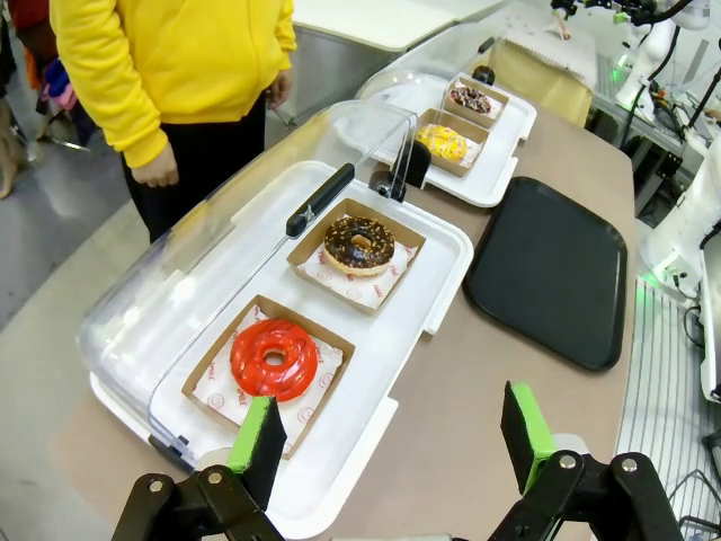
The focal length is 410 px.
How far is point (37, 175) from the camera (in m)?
1.801
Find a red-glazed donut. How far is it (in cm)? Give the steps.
Position in the image: (286, 380)
Edges: (232, 349), (316, 369)
Size in the image = sqrt((316 - 232)^2 + (369 - 349)^2) = 86 px
Real size: about 8.9 cm
Depth = focal length * real size / size in the image = 410 * 8.9 / 86 = 42.4 cm
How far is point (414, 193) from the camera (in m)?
0.645
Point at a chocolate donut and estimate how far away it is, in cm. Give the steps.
Position in the image: (358, 245)
Edges: (325, 243), (393, 249)
Size in the image = sqrt((393 - 325)^2 + (249 - 243)^2) = 68 px
Real size: about 8.9 cm
Depth = focal length * real size / size in the image = 410 * 8.9 / 68 = 53.7 cm
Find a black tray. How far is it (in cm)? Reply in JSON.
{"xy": [546, 275], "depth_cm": 58.6}
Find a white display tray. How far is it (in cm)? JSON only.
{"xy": [313, 481], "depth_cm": 36.6}
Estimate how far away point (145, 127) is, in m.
0.561
